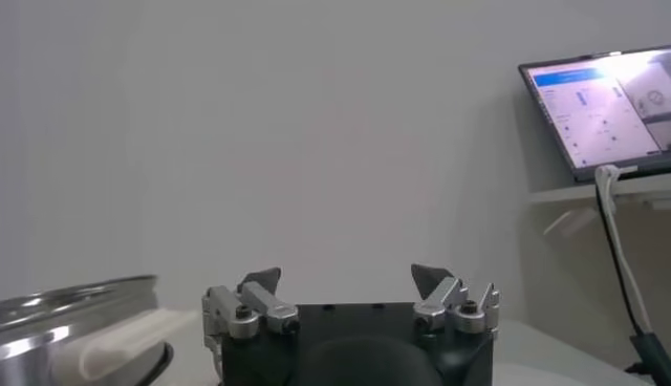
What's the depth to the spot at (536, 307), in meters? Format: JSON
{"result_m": 0.652}
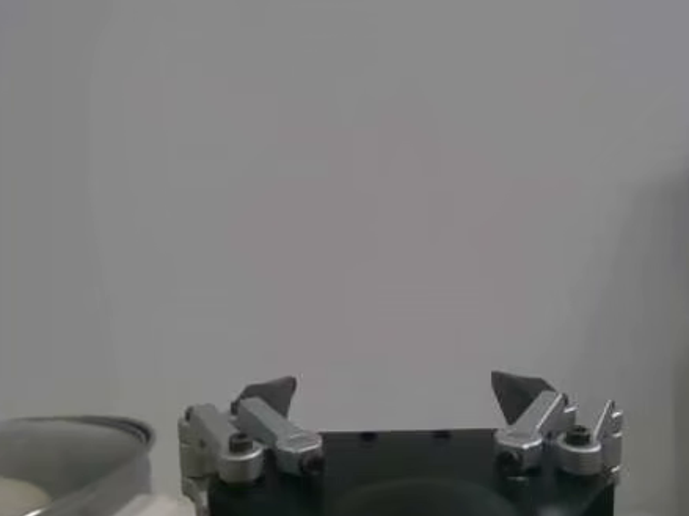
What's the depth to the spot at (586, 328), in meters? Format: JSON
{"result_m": 0.627}
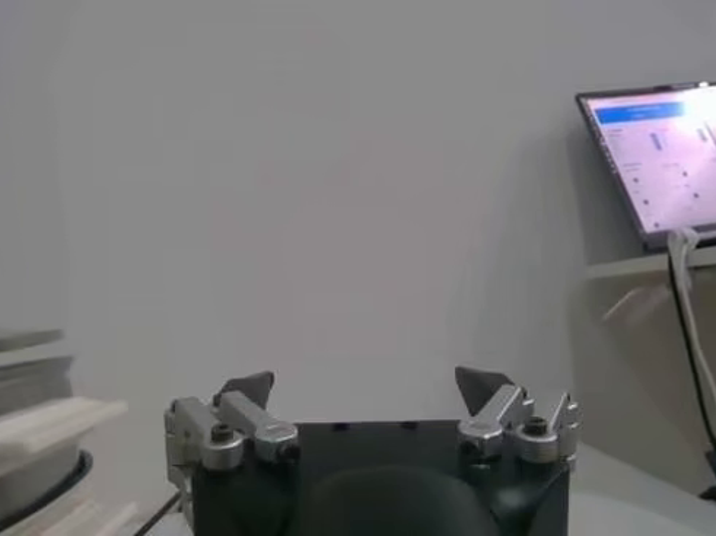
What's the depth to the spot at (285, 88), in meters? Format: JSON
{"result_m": 0.650}
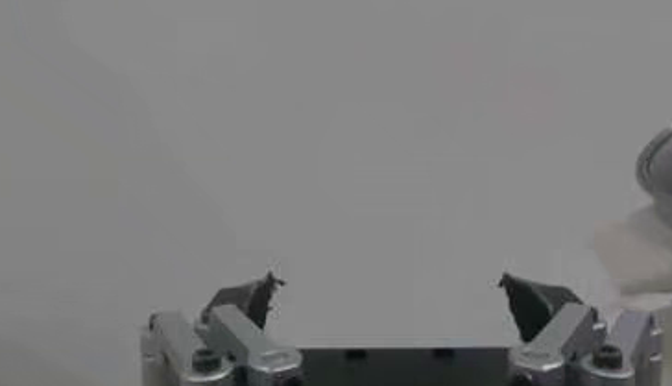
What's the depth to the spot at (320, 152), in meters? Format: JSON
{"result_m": 0.629}
